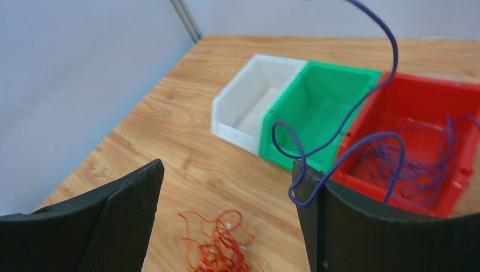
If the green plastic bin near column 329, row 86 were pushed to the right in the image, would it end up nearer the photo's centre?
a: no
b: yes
a
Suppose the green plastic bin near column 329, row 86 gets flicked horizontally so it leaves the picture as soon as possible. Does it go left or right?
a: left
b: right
b
